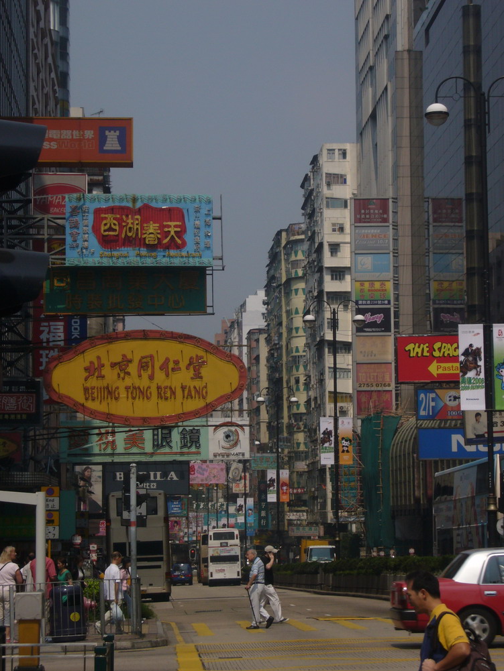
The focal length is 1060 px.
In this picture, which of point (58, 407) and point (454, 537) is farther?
point (58, 407)

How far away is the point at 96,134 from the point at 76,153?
0.98 metres

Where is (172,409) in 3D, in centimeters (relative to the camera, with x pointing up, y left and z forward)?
(-194, 208, 2799)

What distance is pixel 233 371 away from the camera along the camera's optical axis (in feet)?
92.7

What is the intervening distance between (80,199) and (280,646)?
60.8 ft

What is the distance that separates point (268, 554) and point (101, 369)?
6666mm

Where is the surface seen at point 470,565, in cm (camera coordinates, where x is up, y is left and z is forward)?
(-362, -343, 1675)

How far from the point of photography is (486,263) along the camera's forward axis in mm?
24403

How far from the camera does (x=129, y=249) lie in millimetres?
32210

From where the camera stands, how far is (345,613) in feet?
88.7

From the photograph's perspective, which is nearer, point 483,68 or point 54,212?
point 54,212

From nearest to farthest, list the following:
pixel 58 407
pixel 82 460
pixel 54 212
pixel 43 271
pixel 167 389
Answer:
pixel 43 271
pixel 167 389
pixel 54 212
pixel 58 407
pixel 82 460

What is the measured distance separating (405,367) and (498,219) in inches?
1172

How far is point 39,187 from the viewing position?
1375 inches

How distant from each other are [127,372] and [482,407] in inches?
360

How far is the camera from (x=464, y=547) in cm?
3049

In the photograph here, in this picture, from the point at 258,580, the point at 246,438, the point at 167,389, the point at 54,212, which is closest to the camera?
the point at 258,580

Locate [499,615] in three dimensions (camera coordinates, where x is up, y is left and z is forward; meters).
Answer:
(-4.34, -3.84, 16.51)

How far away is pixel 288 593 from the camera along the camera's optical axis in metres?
44.8

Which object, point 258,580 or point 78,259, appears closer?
point 258,580

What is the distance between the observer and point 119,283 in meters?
31.8

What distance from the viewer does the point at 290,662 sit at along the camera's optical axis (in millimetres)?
15764

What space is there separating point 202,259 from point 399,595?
16868mm
